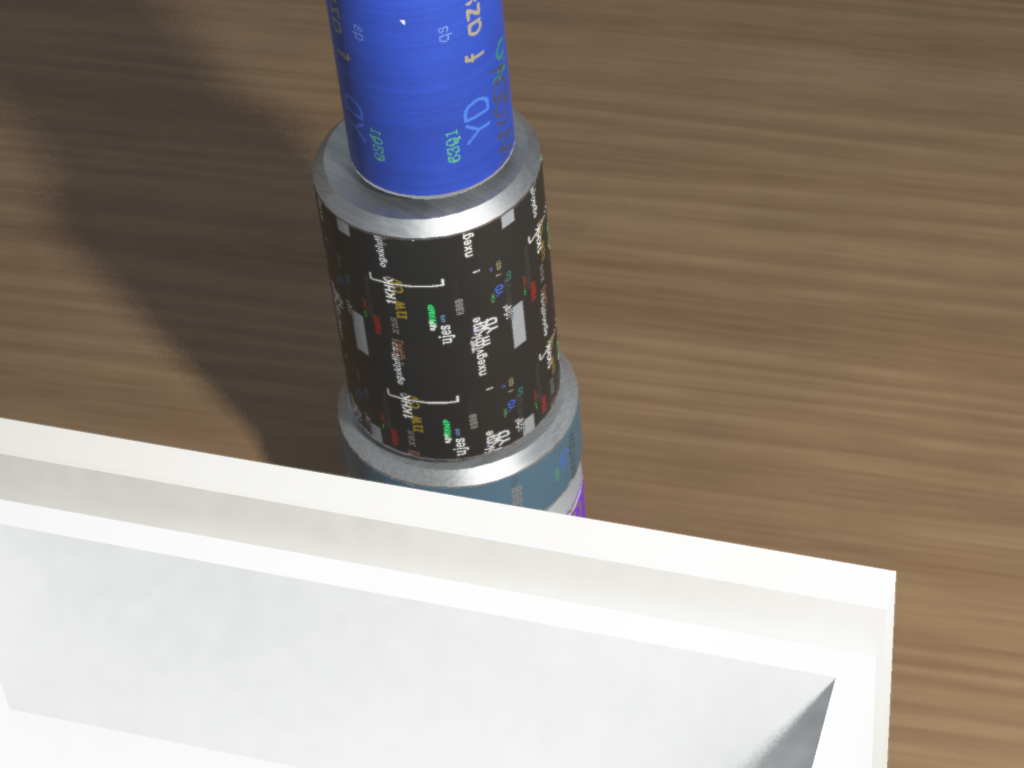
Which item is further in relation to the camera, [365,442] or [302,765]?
[365,442]

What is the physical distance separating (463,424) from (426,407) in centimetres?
1.5

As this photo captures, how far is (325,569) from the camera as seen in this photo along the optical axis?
0.67 metres

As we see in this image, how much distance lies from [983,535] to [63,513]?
0.39 m

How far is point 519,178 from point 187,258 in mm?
289

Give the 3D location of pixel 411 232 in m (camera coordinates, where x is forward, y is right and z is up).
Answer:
(0.821, -0.031, 0.047)

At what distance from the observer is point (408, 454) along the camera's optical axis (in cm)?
89.5

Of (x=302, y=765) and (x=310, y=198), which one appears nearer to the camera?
(x=302, y=765)

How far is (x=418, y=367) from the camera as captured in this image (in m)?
0.86

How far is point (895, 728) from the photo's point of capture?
892mm

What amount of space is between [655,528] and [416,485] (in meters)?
0.11

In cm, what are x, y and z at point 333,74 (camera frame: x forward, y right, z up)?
(116.6, -7.9, 13.7)

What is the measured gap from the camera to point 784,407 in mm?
1002

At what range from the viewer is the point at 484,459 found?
89.8 centimetres

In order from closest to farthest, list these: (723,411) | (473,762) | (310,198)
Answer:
1. (473,762)
2. (723,411)
3. (310,198)

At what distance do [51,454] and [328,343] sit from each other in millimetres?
372

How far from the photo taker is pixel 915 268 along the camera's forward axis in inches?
41.35

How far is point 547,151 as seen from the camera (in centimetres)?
111.8

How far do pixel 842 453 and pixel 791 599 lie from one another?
35.8 centimetres

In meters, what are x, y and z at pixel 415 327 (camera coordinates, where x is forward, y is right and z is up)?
(0.849, -0.031, 0.018)

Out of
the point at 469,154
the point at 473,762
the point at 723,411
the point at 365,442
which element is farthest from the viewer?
the point at 723,411

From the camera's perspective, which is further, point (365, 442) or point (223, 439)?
point (223, 439)

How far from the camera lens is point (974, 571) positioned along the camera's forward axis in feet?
3.08
